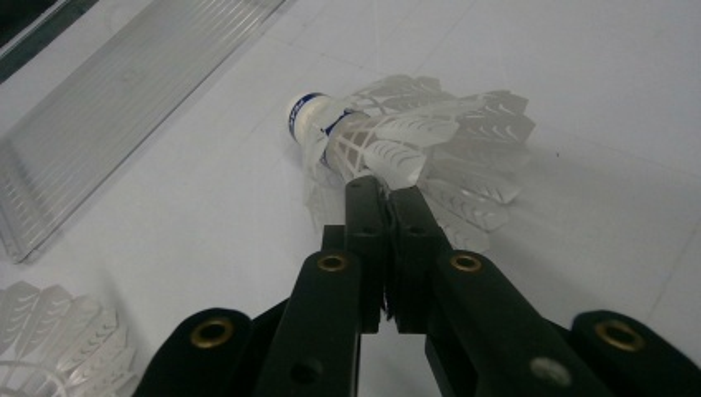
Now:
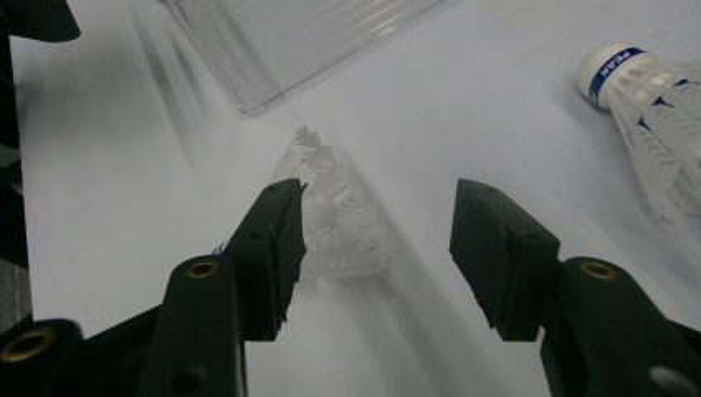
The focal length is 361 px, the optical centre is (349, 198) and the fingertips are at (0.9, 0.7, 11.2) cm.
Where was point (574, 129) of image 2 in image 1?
[301, 181]
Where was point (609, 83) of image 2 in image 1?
[299, 132]
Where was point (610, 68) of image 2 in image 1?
[293, 118]
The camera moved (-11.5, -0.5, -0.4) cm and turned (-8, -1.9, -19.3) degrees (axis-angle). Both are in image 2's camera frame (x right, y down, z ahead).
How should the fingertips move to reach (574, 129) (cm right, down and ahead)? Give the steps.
In image 1: (301, 181)
Lens distortion: small
Corrected for the turn = (301, 181) rotated by (8, 1.9, 19.3) degrees = (329, 118)
Parallax in x = 329 − 574 = -245 px
Pixels from centre = 329 − 349 = -20 px
Depth = (focal length × move right − pixels from centre × move ahead) ÷ parallax = (361 × (-11.5) − (-20) × (-0.4)) ÷ (-245) = (-4151.5 − 8) ÷ (-245) = -4159.5 ÷ (-245) = 17.0 cm
Right of the camera = (x − centre x) × depth ÷ focal length = (574 − 349) × 17.0 ÷ 361 = 10.6 cm
Down from the camera = (y − centre y) × depth ÷ focal length = (129 − 198) × 17.0 ÷ 361 = -3.2 cm
Offset = (right, down, depth) − fingertips = (10.6, -3.2, 17.0) − (0.9, 0.7, 11.2) = (9.7, -3.9, 5.8) cm
Would closing now pinch that exact spot? no
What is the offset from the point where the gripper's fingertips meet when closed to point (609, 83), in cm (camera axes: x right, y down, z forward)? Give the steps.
In image 1: (299, 132)
Lens distortion: small
Corrected for the turn = (299, 132) rotated by (8, 1.9, 19.3) degrees = (343, 68)
Parallax in x = 343 − 609 = -266 px
Pixels from centre = 343 − 349 = -6 px
Depth = (focal length × move right − pixels from centre × move ahead) ÷ parallax = (361 × (-11.5) − (-6) × (-0.4)) ÷ (-266) = (-4151.5 − 2.4) ÷ (-266) = -4153.9 ÷ (-266) = 15.6 cm
Right of the camera ≈ 11.4 cm
Down from the camera ≈ -5.0 cm
Offset = (right, down, depth) − fingertips = (11.4, -5.0, 15.6) − (0.9, 0.7, 11.2) = (10.5, -5.7, 4.4) cm
Would closing now pinch that exact spot? no
